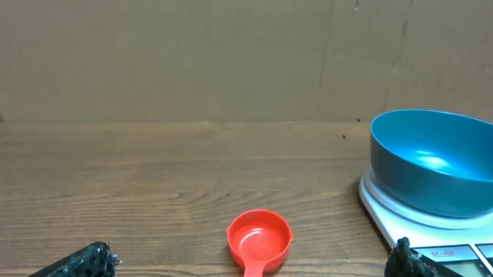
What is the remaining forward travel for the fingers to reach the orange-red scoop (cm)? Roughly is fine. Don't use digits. seventeen centimetres
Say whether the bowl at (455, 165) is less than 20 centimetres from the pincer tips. nope
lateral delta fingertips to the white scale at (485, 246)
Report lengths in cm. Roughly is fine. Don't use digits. right twenty-four centimetres
